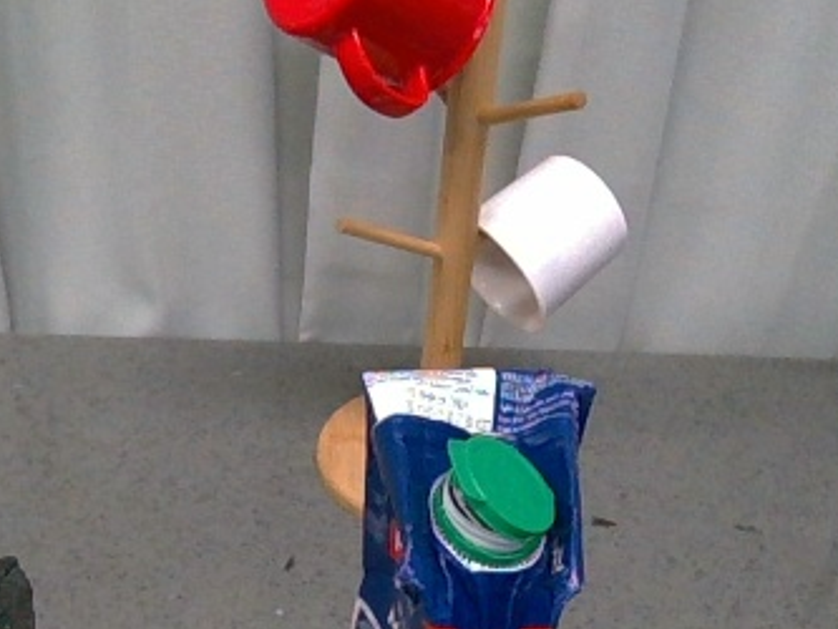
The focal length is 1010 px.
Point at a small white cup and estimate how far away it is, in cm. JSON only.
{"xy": [557, 222], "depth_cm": 50.6}
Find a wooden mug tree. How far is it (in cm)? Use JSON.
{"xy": [471, 94], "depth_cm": 45.7}
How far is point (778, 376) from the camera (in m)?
0.702
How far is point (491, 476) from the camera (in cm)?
25.4
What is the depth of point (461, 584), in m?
0.252
